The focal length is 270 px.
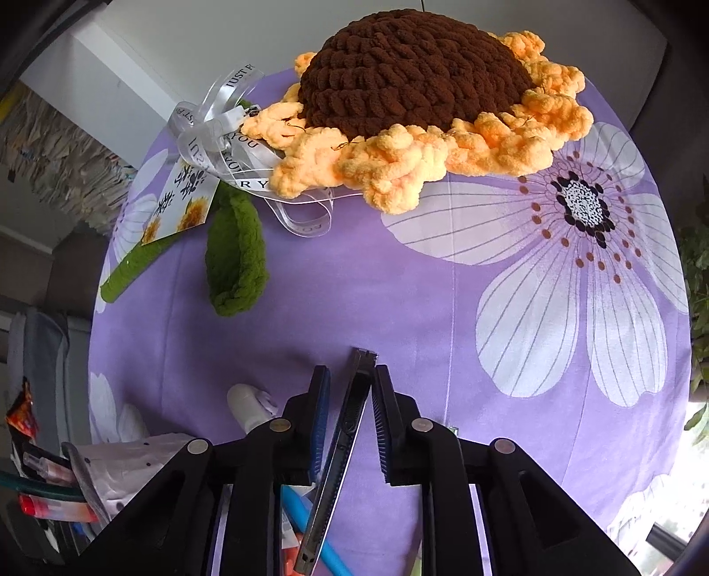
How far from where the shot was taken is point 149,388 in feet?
0.562

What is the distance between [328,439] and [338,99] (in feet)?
0.549

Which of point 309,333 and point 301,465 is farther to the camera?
point 309,333

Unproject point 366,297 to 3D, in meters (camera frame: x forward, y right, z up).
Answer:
(0.144, 0.007, 0.003)

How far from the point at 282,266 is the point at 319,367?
0.073 metres

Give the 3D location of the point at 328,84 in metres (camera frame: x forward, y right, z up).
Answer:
(0.105, -0.012, 0.110)

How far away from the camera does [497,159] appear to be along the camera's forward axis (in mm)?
80

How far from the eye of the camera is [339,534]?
11.6cm

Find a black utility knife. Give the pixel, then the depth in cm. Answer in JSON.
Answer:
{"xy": [355, 408], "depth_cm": 12.5}

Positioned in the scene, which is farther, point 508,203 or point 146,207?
point 146,207

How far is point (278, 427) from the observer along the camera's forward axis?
0.077 meters

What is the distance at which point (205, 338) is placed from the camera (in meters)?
0.165

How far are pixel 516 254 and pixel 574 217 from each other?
5.6 centimetres

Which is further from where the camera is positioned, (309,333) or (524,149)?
(309,333)

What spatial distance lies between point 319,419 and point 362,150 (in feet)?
0.341

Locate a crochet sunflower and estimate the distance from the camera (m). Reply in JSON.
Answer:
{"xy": [417, 80], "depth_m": 0.085}

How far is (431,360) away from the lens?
0.424ft

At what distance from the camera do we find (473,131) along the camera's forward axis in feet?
0.296

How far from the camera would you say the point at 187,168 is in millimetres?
173
